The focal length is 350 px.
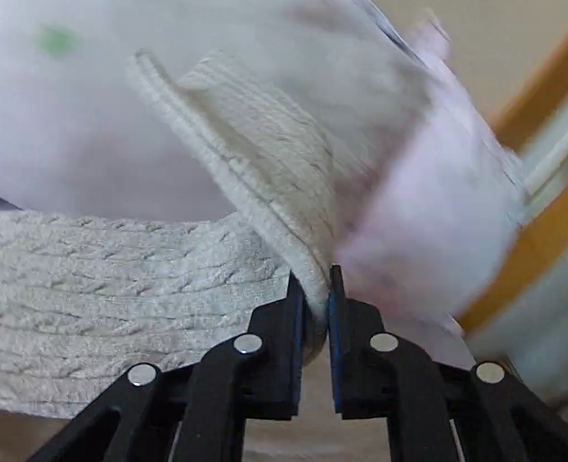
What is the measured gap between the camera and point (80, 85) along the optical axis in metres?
0.209

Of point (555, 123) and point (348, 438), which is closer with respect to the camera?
point (348, 438)

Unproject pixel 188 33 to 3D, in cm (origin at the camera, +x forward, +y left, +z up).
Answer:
(22.8, 7.8, 14.9)

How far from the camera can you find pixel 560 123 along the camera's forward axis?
61.9 cm

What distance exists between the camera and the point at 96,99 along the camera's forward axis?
21.8 centimetres

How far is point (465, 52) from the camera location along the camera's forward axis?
1.474 ft

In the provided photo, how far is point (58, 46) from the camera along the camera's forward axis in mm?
189

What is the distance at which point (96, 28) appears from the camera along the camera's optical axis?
0.641ft

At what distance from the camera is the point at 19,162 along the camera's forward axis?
218 millimetres

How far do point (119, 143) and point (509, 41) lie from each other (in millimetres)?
621

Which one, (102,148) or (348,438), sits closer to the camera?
(102,148)

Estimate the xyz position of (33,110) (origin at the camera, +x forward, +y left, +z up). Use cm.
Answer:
(20.1, 19.6, 8.5)

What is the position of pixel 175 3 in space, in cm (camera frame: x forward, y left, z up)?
(21.3, 8.9, 17.1)

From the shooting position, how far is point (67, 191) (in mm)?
246

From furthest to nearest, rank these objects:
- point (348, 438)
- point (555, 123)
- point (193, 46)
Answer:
point (555, 123) > point (348, 438) > point (193, 46)

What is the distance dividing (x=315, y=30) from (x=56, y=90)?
0.744 ft

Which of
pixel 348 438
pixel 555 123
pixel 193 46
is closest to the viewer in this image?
pixel 193 46

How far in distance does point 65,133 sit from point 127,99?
0.189ft

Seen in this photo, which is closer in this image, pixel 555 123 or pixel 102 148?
pixel 102 148

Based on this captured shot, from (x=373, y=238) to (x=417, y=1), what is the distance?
349 mm

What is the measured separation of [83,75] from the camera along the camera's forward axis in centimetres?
20.6

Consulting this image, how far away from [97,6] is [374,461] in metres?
0.464

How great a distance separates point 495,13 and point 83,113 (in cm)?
59.9
